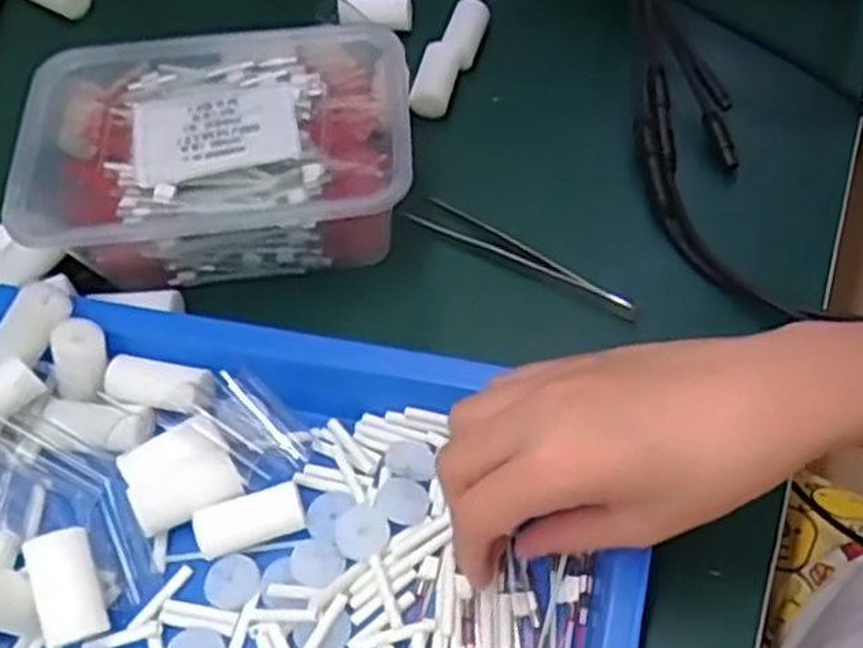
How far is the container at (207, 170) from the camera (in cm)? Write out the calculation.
Edges: (6, 175), (412, 143)
Real size ≈ 19.6 cm
Size in the image = √((412 − 6)² + (175 − 143)²) = 407 px
Focal length ≈ 860 px
Depth = focal length × real size ÷ size in the image = 860 × 19.6 ÷ 407 = 41.4 cm
